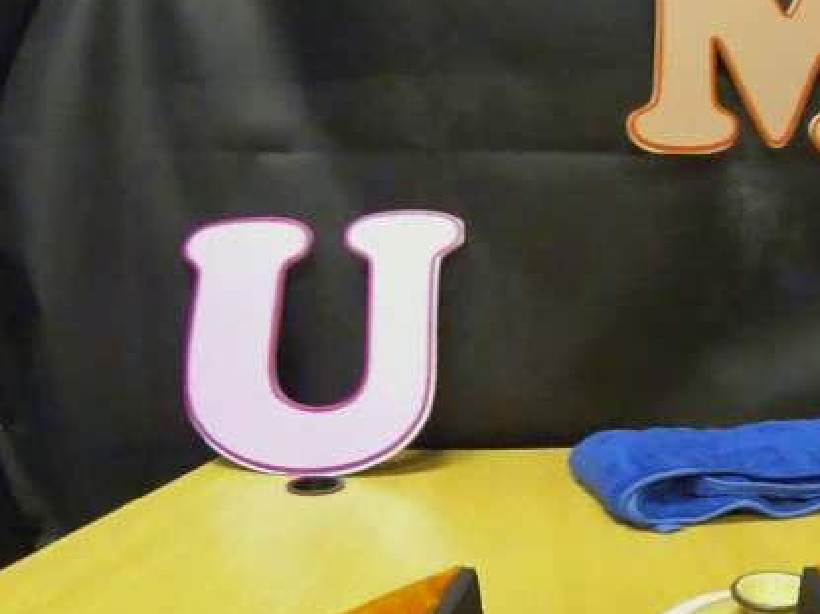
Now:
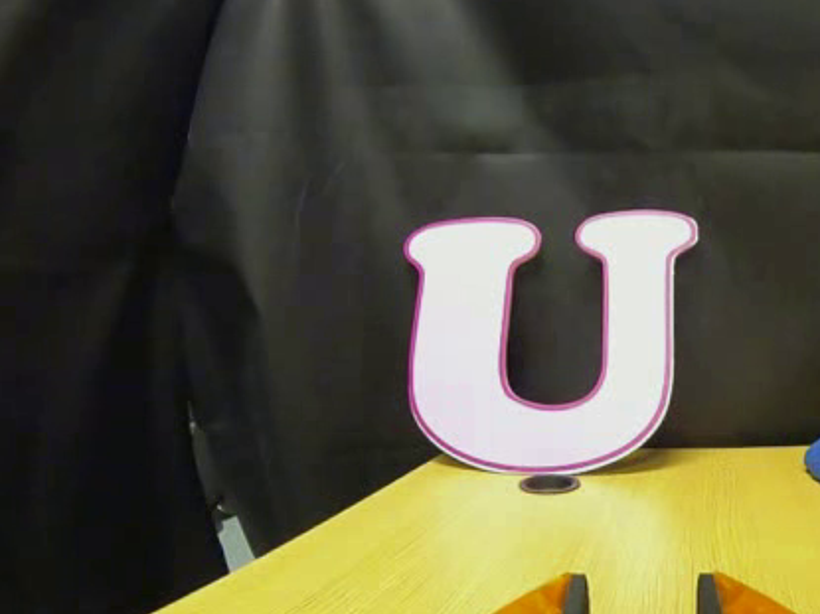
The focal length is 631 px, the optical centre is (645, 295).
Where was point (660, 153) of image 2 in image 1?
[432, 153]
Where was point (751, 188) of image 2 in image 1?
[521, 189]
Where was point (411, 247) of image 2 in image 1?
[189, 247]
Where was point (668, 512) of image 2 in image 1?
[427, 513]
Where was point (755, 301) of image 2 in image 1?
[523, 302]
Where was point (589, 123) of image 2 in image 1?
[364, 122]
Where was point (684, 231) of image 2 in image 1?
[451, 232]
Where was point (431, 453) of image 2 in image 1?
[204, 453]
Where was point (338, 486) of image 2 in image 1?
[117, 484]
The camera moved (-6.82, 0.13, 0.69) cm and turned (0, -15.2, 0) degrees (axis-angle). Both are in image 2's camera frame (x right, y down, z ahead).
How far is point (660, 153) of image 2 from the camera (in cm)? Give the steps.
In image 1: (432, 153)
Lens distortion: too large to triangulate
Depth by eye ≈ 61.1 cm
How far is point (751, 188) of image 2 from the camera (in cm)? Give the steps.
In image 1: (521, 189)
Lens distortion: too large to triangulate
Depth by eye ≈ 60.3 cm
